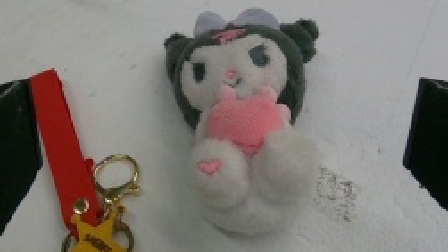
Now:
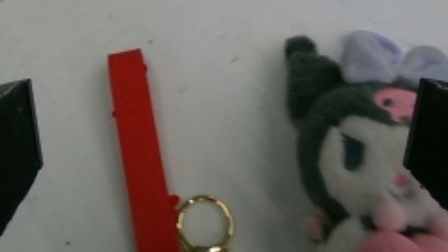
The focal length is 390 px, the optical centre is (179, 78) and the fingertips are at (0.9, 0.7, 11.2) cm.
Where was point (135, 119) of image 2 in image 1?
[52, 113]
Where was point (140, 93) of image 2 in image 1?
[55, 96]
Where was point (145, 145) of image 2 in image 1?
[61, 128]
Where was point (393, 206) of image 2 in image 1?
[227, 88]
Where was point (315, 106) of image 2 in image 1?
[178, 61]
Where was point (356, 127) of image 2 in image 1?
[198, 54]
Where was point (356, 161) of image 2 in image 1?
[202, 74]
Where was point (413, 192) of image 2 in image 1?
[241, 78]
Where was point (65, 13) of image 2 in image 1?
out of view
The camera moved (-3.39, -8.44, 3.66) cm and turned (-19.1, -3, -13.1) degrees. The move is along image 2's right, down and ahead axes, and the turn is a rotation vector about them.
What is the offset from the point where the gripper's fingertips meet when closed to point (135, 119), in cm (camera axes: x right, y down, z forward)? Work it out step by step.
In image 1: (52, 113)
Lens distortion: small
With the camera's turn undone = (52, 113) rotated by (19.1, 3, 13.1) degrees = (80, -46)
Shift in y = -46 - 119 = -165 px
Pixels from centre = -46 - 78 = -124 px
Depth = (focal length * move down - pixels from centre * move ahead) / shift = (390 * (-8.44) - (-124) * 3.66) / (-165) = (-3291.6 - (-453.84)) / (-165) = -2837.76 / (-165) = 17.2 cm
Right of the camera = (x - centre x) * depth / focal length = (135 - 179) * 17.2 / 390 = -1.9 cm
Down from the camera = (y - centre y) * depth / focal length = (119 - 78) * 17.2 / 390 = 1.8 cm
From the fingertips = (right, down, depth) - fingertips = (-1.9, 1.8, 17.2) - (0.9, 0.7, 11.2) = (-2.8, 1.1, 6.0) cm
Between the fingers? no
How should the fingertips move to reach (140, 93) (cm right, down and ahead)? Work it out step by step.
In image 1: (55, 96)
Lens distortion: small
With the camera's turn undone = (55, 96) rotated by (19.1, 3, 13.1) degrees = (86, -63)
Shift in y = -63 - 93 = -156 px
Pixels from centre = -63 - 78 = -141 px
Depth = (focal length * move down - pixels from centre * move ahead) / shift = (390 * (-8.44) - (-141) * 3.66) / (-156) = (-3291.6 - (-516.06)) / (-156) = -2775.54 / (-156) = 17.8 cm
Right of the camera = (x - centre x) * depth / focal length = (140 - 179) * 17.8 / 390 = -1.8 cm
Down from the camera = (y - centre y) * depth / focal length = (93 - 78) * 17.8 / 390 = 0.7 cm
From the fingertips = (right, down, depth) - fingertips = (-1.8, 0.7, 17.8) - (0.9, 0.7, 11.2) = (-2.7, 0.0, 6.6) cm
Between the fingers? no
